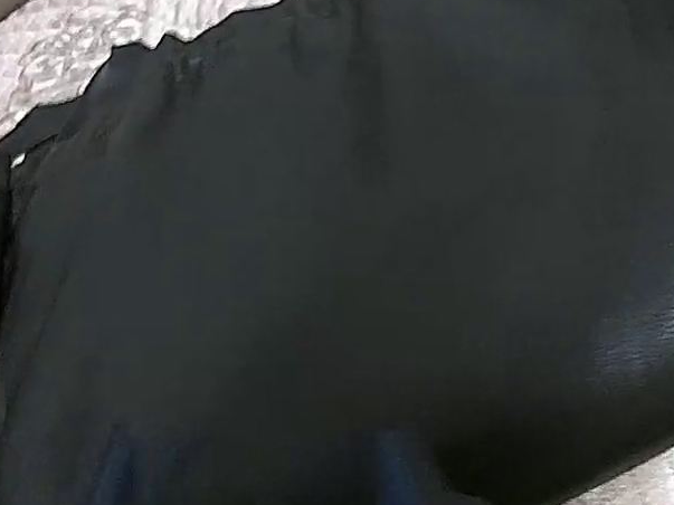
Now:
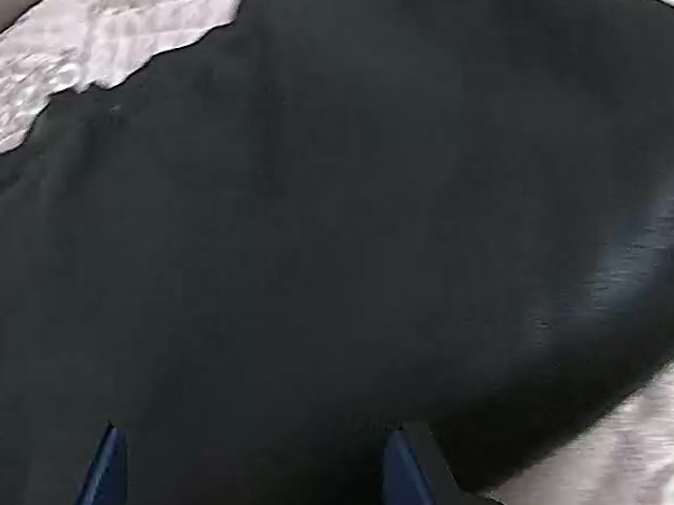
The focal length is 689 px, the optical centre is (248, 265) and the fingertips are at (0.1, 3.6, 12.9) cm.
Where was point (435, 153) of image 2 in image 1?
[556, 131]
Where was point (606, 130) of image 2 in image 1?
out of view
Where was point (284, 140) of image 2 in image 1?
[385, 106]
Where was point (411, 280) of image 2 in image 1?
[533, 259]
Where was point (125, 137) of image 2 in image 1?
[201, 94]
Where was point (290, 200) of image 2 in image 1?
[388, 171]
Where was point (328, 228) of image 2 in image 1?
[437, 199]
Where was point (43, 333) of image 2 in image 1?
[114, 288]
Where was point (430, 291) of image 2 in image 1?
[555, 271]
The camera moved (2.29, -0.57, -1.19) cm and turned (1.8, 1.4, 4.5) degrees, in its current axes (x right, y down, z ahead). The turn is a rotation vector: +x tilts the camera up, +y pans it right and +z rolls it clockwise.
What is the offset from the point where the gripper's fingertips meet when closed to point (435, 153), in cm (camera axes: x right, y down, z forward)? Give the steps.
Match in image 1: (556, 131)
Lens distortion: too large to triangulate
Estimated depth ≈ 17.5 cm
Right of the camera ≈ 4.9 cm
Down from the camera ≈ -3.0 cm
Offset = (right, down, depth) - fingertips = (4.9, -3.0, 17.5) - (0.1, 3.6, 12.9) = (4.8, -6.6, 4.6) cm
Between the fingers? no
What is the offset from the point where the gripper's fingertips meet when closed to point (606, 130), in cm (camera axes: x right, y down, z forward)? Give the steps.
Match in image 1: out of view, so can't triangulate
Estimated depth ≈ 13.3 cm
Right of the camera ≈ 7.8 cm
Down from the camera ≈ -2.9 cm
Offset = (right, down, depth) - fingertips = (7.8, -2.9, 13.3) - (0.1, 3.6, 12.9) = (7.7, -6.5, 0.4) cm
Between the fingers? no
